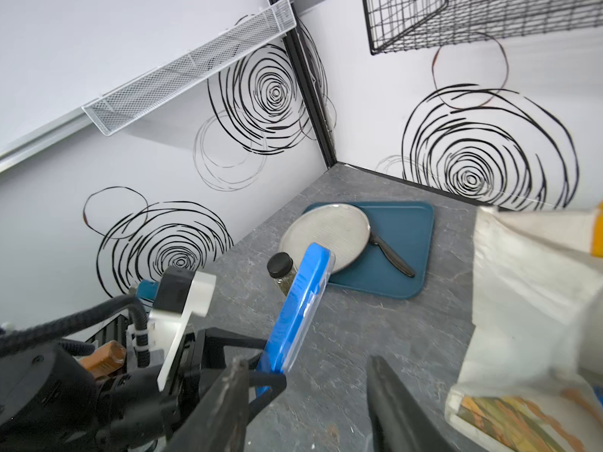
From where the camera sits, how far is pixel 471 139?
46.4cm

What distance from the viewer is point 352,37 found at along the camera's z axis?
54.9 cm

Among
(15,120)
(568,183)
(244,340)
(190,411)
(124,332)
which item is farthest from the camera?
(124,332)

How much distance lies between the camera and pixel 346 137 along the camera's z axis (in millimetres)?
753

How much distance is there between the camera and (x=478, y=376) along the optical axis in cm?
29.1

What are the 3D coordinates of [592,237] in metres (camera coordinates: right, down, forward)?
(0.201, 0.007, 0.169)

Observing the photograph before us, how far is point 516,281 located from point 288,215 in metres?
0.546

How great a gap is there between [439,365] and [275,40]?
0.735 metres

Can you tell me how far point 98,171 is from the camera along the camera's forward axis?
54.5cm

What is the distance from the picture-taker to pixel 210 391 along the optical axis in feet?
0.248

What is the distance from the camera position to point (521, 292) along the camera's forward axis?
196mm

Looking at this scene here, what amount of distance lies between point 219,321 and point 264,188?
0.380 m

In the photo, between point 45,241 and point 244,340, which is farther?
point 45,241

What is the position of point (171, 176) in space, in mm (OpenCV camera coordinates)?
(-316, -112, 623)

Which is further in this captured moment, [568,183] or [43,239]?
[43,239]

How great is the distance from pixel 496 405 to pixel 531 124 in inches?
14.95

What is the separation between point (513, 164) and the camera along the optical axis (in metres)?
0.428

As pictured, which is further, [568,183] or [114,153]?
[114,153]

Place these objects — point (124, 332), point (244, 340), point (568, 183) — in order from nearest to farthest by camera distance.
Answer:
1. point (244, 340)
2. point (568, 183)
3. point (124, 332)

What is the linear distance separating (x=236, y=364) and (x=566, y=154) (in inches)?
20.34

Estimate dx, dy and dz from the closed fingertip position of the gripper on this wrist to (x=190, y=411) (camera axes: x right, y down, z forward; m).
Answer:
(-0.098, 0.098, 0.125)

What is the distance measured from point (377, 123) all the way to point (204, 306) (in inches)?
22.74

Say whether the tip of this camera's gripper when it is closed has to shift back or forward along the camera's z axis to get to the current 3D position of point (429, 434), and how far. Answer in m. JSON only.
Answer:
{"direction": "back", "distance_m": 0.037}

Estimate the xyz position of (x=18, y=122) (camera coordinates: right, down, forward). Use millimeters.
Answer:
(-501, -172, 457)

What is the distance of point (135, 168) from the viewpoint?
0.580 meters

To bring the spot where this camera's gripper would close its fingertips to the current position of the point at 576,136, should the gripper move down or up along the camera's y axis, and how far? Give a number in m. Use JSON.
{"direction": "up", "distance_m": 0.167}

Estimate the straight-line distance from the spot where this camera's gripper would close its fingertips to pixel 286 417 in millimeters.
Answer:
323
